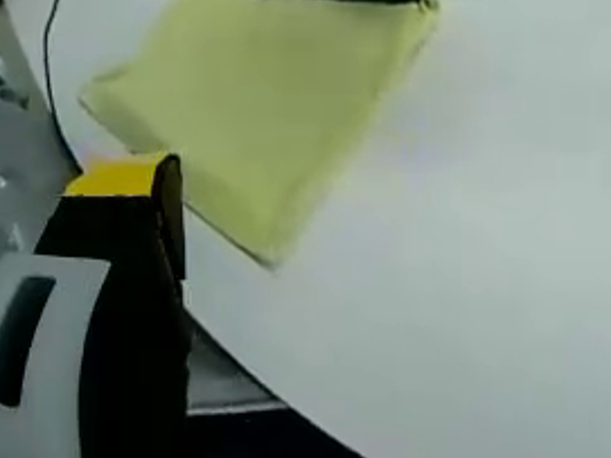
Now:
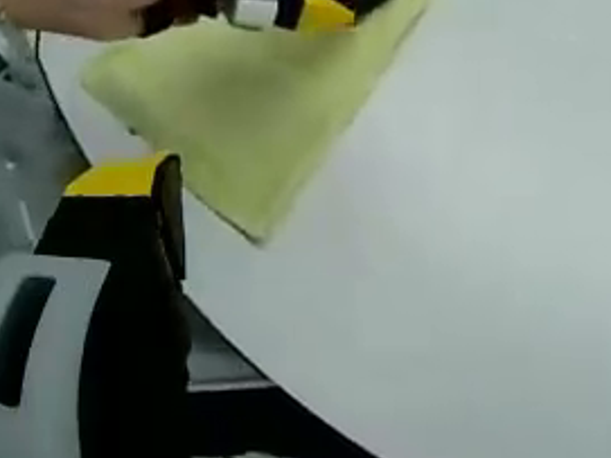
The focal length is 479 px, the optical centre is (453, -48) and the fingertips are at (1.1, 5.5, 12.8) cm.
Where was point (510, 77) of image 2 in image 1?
[519, 98]
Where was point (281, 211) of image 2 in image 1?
[291, 234]
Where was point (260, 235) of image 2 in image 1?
[271, 260]
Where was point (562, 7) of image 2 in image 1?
[569, 28]
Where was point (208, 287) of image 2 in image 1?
[215, 309]
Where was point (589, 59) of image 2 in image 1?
[597, 79]
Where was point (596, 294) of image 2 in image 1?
[606, 307]
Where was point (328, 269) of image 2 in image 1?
[340, 291]
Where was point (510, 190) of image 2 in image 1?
[521, 208]
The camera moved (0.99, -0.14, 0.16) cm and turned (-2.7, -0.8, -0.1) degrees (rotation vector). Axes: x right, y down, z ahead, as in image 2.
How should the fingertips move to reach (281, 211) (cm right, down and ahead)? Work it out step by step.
Same point in image 1: (291, 234)
Lens distortion: significant, but it mostly cancels in the depth
Without the rotation = (291, 234) rotated by (2.7, 0.8, 0.1) degrees = (302, 203)
Shift in x = 302 - 281 = 21 px
Pixels from centre = 302 - 453 = -151 px
Depth = (focal length × move right - pixels from centre × move ahead) / shift = (479 × 0.99 - (-151) × 0.16) / 21 = (474.21 - (-24.16)) / 21 = 498.37 / 21 = 23.7 cm
Right of the camera ≈ -10.1 cm
Down from the camera ≈ 15.2 cm
From the fingertips = (right, down, depth) - fingertips = (-10.1, 15.2, 23.7) - (1.1, 5.5, 12.8) = (-11.2, 9.7, 10.9) cm
Is that point where the fingertips would close? no
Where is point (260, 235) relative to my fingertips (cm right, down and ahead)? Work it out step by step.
Same point in image 1: (271, 260)
Lens distortion: significant, but it mostly cancels in the depth
Without the rotation = (271, 260) rotated by (2.7, 0.8, 0.1) degrees = (283, 227)
Shift in x = 283 - 260 = 23 px
Pixels from centre = 283 - 453 = -170 px
Depth = (focal length × move right - pixels from centre × move ahead) / shift = (479 × 0.99 - (-170) × 0.16) / 23 = (474.21 - (-27.2)) / 23 = 501.41 / 23 = 21.8 cm
Right of the camera ≈ -10.8 cm
Down from the camera ≈ 15.9 cm
From the fingertips = (right, down, depth) - fingertips = (-10.8, 15.9, 21.8) - (1.1, 5.5, 12.8) = (-11.9, 10.4, 9.0) cm
Is that point where the fingertips would close? no
